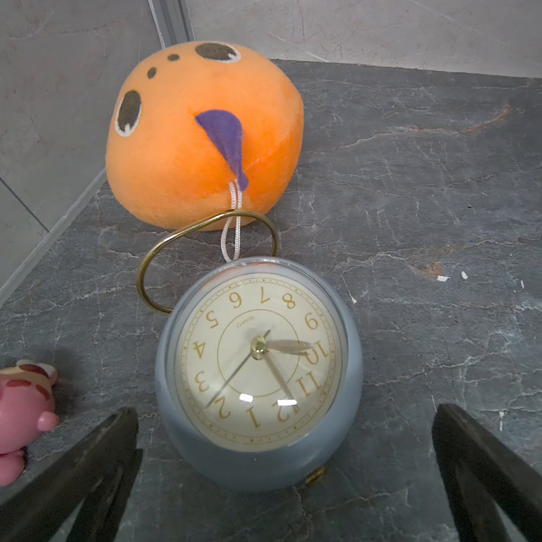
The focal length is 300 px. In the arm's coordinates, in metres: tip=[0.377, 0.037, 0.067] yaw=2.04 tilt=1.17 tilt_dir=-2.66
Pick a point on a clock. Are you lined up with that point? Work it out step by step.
Clock: pixel (258, 366)
Where the gripper would land, going straight down: (288, 438)
Gap right in the image ≈ -0.011 m
Gap up in the image ≈ 0.024 m
Image right, in the arm's axes = (cos(yaw), sin(yaw)) = (cos(2.04), sin(2.04)) = (-0.452, 0.892)
Image up, in the arm's axes = (-sin(yaw), cos(yaw)) = (-0.892, -0.452)
Move = gap right × image right + gap up × image up = -0.011 × (-0.452, 0.892) + 0.024 × (-0.892, -0.452) = (-0.016, -0.021) m
New position = tip + move = (0.377, 0.037) + (-0.016, -0.021) = (0.361, 0.016) m
Length of the move = √((-0.016)² + (-0.021)²) = 0.026 m
Lined up (within 0.02 m)? 0.026 ≥ 0.02, so no
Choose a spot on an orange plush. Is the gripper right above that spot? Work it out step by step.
Orange plush: pixel (202, 141)
Where the gripper would land, going straight down: (288, 438)
Gap right in the image ≈ -0.038 m
Gap up in the image ≈ 0.110 m
Image right, in the arm's axes = (cos(yaw), sin(yaw)) = (cos(2.04), sin(2.04)) = (-0.452, 0.892)
Image up, in the arm's axes = (-sin(yaw), cos(yaw)) = (-0.892, -0.452)
Move = gap right × image right + gap up × image up = -0.038 × (-0.452, 0.892) + 0.110 × (-0.892, -0.452) = (-0.081, -0.084) m
New position = tip + move = (0.377, 0.037) + (-0.081, -0.084) = (0.296, -0.047) m
Length of the move = √((-0.081)² + (-0.084)²) = 0.117 m
Lined up (within 0.02 m)? 0.117 ≥ 0.02, so no
